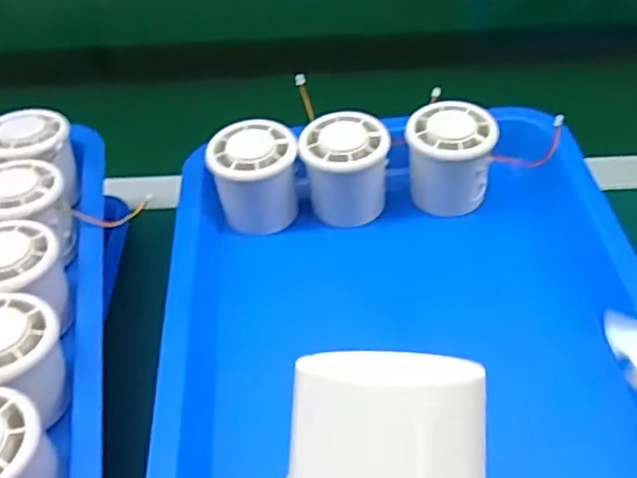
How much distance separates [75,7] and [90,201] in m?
0.83

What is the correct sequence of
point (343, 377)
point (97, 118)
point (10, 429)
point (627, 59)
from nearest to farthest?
point (343, 377)
point (10, 429)
point (627, 59)
point (97, 118)

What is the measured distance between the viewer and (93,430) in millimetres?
329

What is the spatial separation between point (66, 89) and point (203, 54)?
0.825 ft

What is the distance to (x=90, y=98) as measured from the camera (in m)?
1.21

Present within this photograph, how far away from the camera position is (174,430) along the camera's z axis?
0.32 meters

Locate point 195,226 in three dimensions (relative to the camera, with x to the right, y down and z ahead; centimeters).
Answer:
(-7.6, -0.8, 41.6)

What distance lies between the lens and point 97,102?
1.23 metres

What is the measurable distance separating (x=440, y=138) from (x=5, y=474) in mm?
295

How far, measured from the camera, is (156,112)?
127.2cm

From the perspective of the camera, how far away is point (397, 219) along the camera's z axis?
17.63 inches

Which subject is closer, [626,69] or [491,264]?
[491,264]

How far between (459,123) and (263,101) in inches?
35.32

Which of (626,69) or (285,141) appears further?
(626,69)

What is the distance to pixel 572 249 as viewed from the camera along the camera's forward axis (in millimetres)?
390

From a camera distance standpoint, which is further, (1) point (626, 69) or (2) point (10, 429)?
(1) point (626, 69)

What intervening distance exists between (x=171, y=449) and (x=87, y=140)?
0.26 m

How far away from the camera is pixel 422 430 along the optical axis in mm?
169

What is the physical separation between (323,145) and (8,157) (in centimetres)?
20.9

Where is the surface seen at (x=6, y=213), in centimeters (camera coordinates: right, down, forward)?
(-18.4, -1.5, 40.0)

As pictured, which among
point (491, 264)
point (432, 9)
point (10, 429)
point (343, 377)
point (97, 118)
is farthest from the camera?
point (97, 118)

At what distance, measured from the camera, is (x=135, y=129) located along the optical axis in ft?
4.17

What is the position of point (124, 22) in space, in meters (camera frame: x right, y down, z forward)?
(-0.341, -0.381, 1.186)
